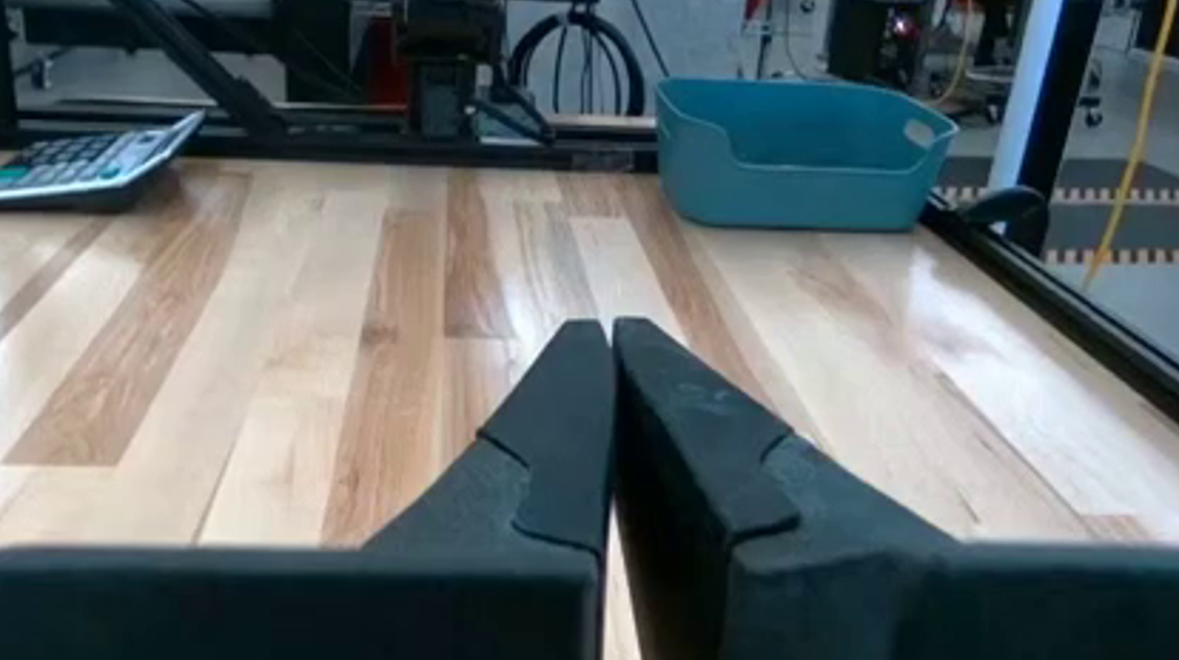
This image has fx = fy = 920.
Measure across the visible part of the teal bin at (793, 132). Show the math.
Real size ~ 19.4 cm
Opposite edges: (662, 150), (941, 160)
Size in pixels = sqrt((941 - 662)**2 + (160 - 150)**2) = 279 px
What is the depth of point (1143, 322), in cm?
249.1
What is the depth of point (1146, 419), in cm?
44.6
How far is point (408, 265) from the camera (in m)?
0.57
